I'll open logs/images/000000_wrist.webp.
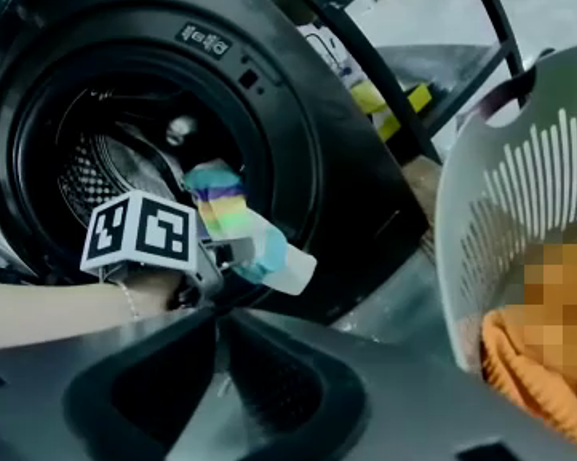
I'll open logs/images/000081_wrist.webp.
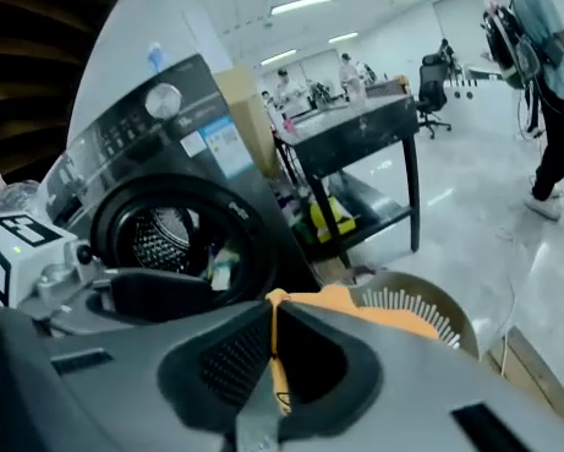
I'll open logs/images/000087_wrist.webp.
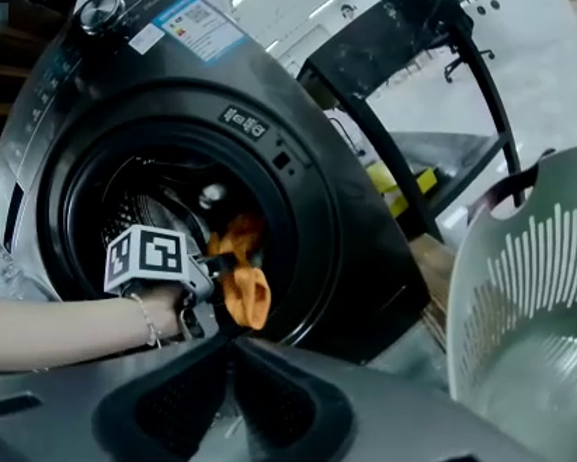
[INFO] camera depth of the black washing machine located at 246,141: 25 centimetres
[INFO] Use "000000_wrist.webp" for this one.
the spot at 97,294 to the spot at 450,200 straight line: 29 centimetres
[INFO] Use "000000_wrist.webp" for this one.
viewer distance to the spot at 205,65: 21 centimetres
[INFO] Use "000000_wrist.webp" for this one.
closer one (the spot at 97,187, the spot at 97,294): the spot at 97,294
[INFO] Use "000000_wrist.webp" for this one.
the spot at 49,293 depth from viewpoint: 12 centimetres
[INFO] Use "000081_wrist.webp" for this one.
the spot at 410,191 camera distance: 76 centimetres
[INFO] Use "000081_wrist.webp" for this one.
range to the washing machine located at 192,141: 30 centimetres
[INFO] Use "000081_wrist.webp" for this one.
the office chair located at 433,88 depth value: 165 centimetres
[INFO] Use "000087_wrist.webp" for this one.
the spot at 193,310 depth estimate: 22 centimetres
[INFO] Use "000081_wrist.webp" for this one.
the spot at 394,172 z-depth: 178 centimetres
